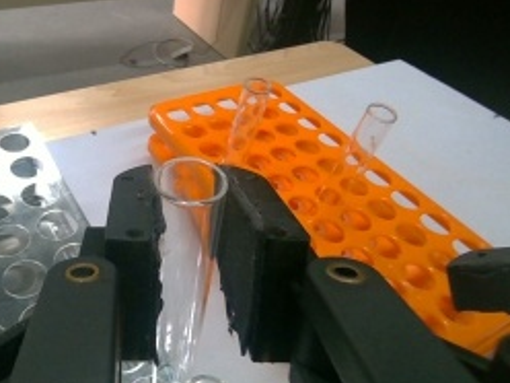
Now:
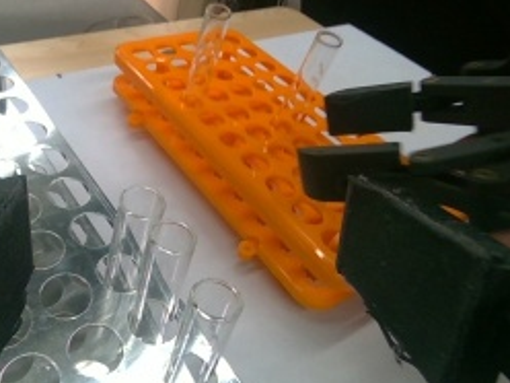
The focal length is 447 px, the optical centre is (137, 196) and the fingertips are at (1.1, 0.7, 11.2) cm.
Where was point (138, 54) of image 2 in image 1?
[174, 114]
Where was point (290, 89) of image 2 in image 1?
[341, 151]
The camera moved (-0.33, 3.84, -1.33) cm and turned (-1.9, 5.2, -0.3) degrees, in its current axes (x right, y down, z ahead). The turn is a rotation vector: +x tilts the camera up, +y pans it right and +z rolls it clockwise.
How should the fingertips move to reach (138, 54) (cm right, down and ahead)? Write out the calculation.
Match in image 1: (174, 114)
Lens distortion: small
Without the rotation = (174, 114) rotated by (1.9, -5.2, 0.3) degrees = (134, 99)
Disparity in y = 99 - 54 = 45 px
Pixels from centre = 99 - 196 = -97 px
Depth = (focal length · move down - pixels from centre · move ahead) / disparity = (447 · 3.84 - (-97) · (-1.33)) / 45 = (1716.48 - 129.01) / 45 = 1587.47 / 45 = 35.3 cm
Right of the camera = (x - centre x) · depth / focal length = (138 - 137) · 35.3 / 447 = 0.1 cm
Down from the camera = (y - centre y) · depth / focal length = (54 - 196) · 35.3 / 447 = -11.2 cm
From the fingertips = (right, down, depth) - fingertips = (0.1, -11.2, 35.3) - (1.1, 0.7, 11.2) = (-1.0, -11.9, 24.1) cm
Between the fingers? no
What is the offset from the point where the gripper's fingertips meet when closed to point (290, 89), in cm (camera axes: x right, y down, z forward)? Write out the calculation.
Match in image 1: (341, 151)
Lens distortion: small
Without the rotation = (341, 151) rotated by (1.9, -5.2, 0.3) degrees = (295, 139)
Disparity in y = 139 - 89 = 50 px
Pixels from centre = 139 - 196 = -57 px
Depth = (focal length · move down - pixels from centre · move ahead) / disparity = (447 · 3.84 - (-57) · (-1.33)) / 50 = (1716.48 - 75.81) / 50 = 1640.67 / 50 = 32.8 cm
Right of the camera = (x - centre x) · depth / focal length = (290 - 137) · 32.8 / 447 = 11.2 cm
Down from the camera = (y - centre y) · depth / focal length = (89 - 196) · 32.8 / 447 = -7.9 cm
From the fingertips = (right, down, depth) - fingertips = (11.2, -7.9, 32.8) - (1.1, 0.7, 11.2) = (10.1, -8.6, 21.6) cm
Between the fingers? no
